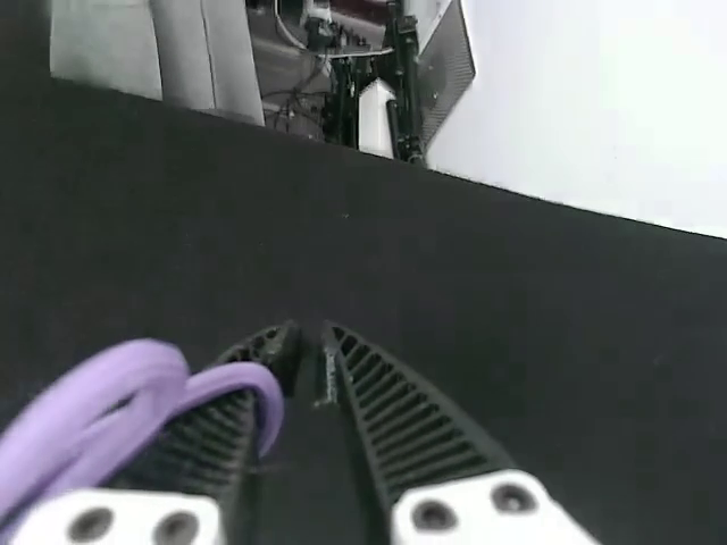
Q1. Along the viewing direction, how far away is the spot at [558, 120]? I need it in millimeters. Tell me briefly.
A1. The distance from the camera to the spot at [558, 120] is 696 millimeters.

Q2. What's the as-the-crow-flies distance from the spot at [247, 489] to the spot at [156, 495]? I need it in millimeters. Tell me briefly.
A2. As the crow flies, the spot at [247, 489] to the spot at [156, 495] is 18 millimeters.

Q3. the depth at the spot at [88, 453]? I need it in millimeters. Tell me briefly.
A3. Relative to the camera, the spot at [88, 453] sits at a depth of 77 millimeters.

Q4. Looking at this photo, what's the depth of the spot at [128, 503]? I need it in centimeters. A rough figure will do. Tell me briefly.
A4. From where the picture was taken, the spot at [128, 503] is about 7 centimeters away.

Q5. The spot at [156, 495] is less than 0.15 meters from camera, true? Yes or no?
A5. Yes

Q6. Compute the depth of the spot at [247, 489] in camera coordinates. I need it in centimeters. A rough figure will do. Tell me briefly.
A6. Seen from the camera, the spot at [247, 489] lies at a depth of 9 centimeters.

